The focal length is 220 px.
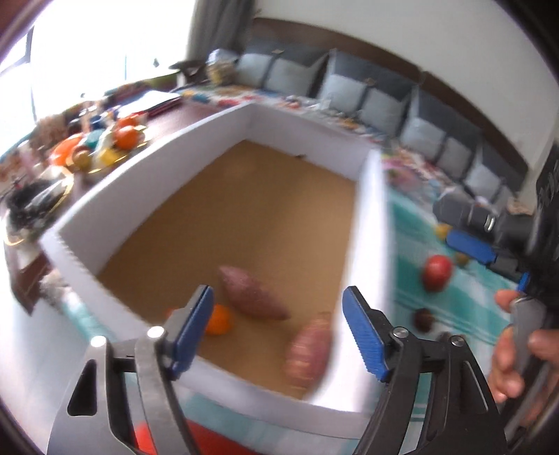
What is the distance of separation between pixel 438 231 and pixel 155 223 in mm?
579

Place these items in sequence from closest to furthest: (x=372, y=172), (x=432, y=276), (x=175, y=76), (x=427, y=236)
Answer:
(x=432, y=276) < (x=372, y=172) < (x=427, y=236) < (x=175, y=76)

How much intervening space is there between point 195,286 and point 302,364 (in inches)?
5.59

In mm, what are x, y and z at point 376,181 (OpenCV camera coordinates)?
(154, -77, 301)

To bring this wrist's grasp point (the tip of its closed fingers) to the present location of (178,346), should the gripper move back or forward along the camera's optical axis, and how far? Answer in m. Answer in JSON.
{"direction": "back", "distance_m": 0.068}

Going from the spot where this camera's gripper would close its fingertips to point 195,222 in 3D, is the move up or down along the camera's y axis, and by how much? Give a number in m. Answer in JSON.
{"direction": "up", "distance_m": 0.048}

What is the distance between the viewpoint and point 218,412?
0.479 feet

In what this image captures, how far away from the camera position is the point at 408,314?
266 millimetres

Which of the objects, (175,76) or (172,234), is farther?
(175,76)

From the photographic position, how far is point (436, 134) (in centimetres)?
96.5

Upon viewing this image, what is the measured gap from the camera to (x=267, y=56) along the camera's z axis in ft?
3.446

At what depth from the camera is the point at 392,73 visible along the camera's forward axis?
921mm

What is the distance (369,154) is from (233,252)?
13.55 inches

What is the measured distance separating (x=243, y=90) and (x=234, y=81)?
19.8 cm

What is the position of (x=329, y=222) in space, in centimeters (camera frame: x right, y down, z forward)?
(8.7, -1.5, 34.7)

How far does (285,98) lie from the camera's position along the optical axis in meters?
1.106

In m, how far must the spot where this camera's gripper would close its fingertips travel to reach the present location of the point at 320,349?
0.093

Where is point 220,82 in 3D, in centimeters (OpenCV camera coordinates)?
(-35.5, -93.5, 108.9)

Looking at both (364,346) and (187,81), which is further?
(187,81)

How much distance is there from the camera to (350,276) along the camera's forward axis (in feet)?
0.915

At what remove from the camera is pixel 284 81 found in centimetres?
110.7

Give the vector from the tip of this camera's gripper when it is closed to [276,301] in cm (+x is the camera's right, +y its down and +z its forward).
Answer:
(0.0, 3.7, 8.6)

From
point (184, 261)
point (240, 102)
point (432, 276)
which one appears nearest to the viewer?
point (184, 261)

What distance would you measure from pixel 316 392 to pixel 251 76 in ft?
4.993

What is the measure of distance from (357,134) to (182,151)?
954 millimetres

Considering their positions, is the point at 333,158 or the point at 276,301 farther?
the point at 333,158

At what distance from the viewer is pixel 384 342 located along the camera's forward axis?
0.066 m
